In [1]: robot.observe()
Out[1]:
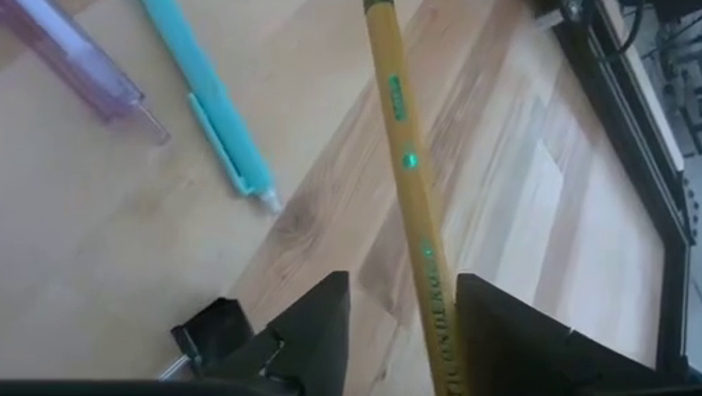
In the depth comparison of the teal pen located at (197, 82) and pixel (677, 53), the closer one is the teal pen located at (197, 82).
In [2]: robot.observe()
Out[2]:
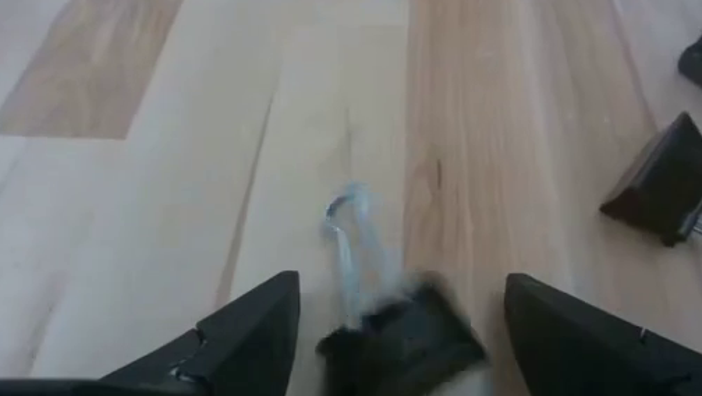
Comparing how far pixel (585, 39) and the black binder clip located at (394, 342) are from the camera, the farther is pixel (585, 39).
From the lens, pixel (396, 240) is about 12.0 cm away.
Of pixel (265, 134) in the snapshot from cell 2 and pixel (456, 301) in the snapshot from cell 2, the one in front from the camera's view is pixel (456, 301) in the snapshot from cell 2.
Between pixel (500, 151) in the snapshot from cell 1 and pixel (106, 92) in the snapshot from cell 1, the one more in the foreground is pixel (106, 92) in the snapshot from cell 1.
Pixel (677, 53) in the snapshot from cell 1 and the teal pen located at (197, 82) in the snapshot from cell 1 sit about 474.5 cm from each other.
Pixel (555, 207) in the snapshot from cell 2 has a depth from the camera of 12.4 cm.
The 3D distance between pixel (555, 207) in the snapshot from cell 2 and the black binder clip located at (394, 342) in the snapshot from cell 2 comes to 6.2 cm.
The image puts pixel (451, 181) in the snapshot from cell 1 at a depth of 24.2 cm.
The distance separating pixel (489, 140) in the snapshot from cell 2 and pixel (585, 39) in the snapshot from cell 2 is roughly 6.0 cm.
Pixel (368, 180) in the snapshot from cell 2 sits 13.1 cm from the camera.
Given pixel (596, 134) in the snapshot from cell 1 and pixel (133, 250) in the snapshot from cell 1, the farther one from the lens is pixel (596, 134) in the snapshot from cell 1.
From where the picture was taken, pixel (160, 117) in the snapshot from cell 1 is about 14.5 cm away.
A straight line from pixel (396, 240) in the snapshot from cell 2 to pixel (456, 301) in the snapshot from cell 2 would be 2.2 cm long.
